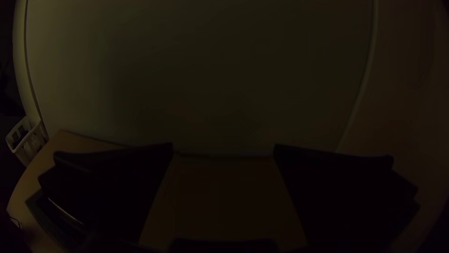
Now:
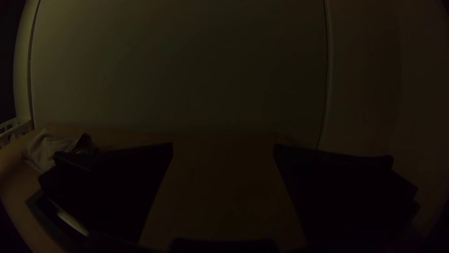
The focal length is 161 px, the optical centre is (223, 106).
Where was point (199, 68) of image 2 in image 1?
[212, 94]
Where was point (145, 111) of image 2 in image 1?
[154, 132]
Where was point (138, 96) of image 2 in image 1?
[145, 118]
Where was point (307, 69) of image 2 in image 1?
[336, 96]
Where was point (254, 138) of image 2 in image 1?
[265, 172]
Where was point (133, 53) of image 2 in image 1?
[132, 72]
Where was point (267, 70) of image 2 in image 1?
[291, 99]
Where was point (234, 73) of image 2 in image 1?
[253, 101]
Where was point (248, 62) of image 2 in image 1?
[271, 89]
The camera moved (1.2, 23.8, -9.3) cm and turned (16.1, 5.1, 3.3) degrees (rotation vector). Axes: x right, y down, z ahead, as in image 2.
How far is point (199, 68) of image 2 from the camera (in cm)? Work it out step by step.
In image 1: (212, 94)
Lens distortion: small
With the camera's turn undone = (212, 94) rotated by (-16.1, -5.1, -3.3) degrees = (198, 141)
Parallax in y = 141 - 68 = 73 px
Pixels from centre = 141 - 106 = 35 px
Depth = (focal length × move down - pixels from centre × move ahead) / parallax = (161 × 23.8 - 35 × (-9.3)) / 73 = (3831.8 - (-325.5)) / 73 = 4157.3 / 73 = 56.9 cm
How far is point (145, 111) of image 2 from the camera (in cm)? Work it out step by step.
In image 1: (154, 132)
Lens distortion: too large to triangulate
Depth by eye ≈ 56.9 cm
